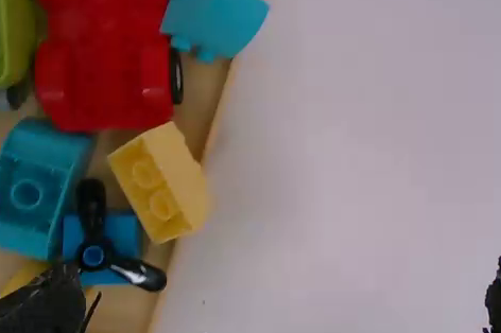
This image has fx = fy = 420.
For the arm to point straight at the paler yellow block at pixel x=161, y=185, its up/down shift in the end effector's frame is 27 mm down.
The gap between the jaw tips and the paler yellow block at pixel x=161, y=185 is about 108 mm.
